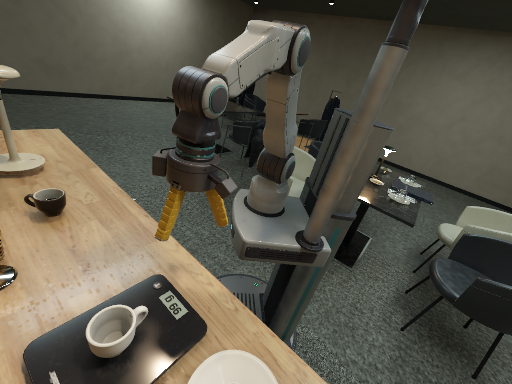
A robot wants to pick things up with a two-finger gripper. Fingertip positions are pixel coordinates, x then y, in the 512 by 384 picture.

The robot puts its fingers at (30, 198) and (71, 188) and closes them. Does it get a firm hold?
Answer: No

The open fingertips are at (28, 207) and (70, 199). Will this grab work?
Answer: Yes

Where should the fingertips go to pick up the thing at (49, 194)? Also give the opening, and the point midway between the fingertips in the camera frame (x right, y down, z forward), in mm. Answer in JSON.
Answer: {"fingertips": [[27, 211], [70, 197]], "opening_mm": 90, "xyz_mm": [-524, 30, 581]}

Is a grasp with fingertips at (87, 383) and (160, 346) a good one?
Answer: No

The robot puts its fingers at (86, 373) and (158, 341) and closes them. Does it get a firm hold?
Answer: No

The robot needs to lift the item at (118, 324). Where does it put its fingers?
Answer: [[84, 345], [151, 317]]

